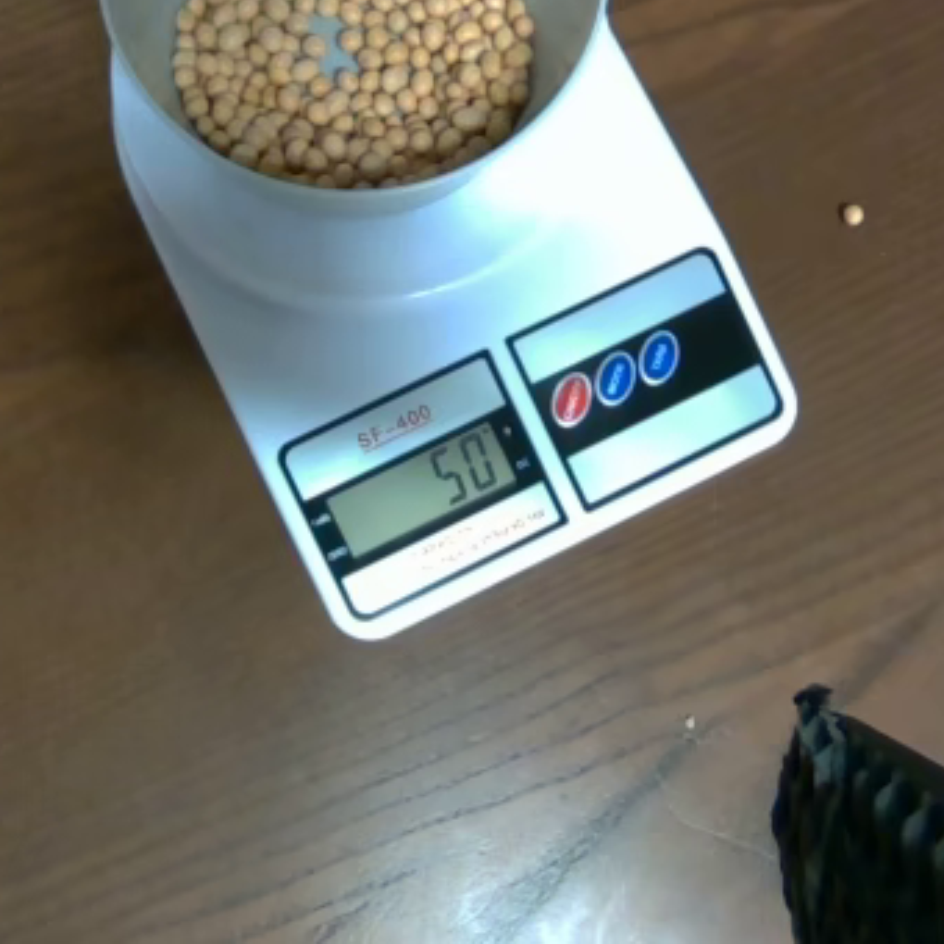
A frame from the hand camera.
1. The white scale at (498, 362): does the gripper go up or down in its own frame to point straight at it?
Down.
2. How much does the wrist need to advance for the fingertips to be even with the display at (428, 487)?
15.7 cm.
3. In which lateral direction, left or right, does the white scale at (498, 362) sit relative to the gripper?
Right.
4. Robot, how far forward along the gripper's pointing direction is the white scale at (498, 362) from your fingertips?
17.4 cm.
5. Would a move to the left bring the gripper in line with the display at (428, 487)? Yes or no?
No.
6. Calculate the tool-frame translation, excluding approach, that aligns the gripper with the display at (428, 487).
Right 1.8 cm / down 5.2 cm.
